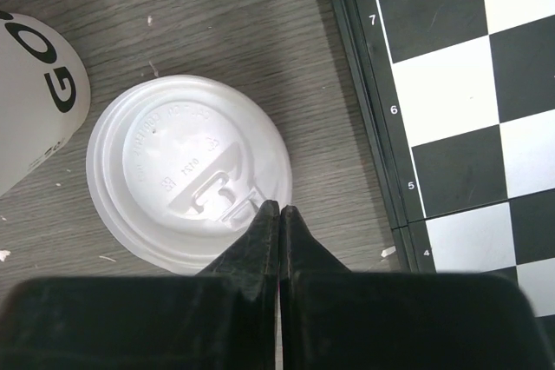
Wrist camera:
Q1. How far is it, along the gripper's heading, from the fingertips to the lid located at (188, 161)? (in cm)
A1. About 2.6 centimetres.

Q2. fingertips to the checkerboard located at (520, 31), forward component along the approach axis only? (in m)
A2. Estimated 0.041 metres.

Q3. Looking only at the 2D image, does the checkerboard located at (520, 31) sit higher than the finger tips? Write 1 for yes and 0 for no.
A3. 1.

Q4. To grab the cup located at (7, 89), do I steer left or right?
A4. Looks like left.

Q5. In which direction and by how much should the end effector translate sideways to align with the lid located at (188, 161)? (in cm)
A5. I'd say 4.1 centimetres to the left.

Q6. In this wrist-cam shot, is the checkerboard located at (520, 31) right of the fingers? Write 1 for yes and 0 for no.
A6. 1

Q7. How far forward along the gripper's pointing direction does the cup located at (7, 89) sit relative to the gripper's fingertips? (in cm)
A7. About 1.7 centimetres along the axis.

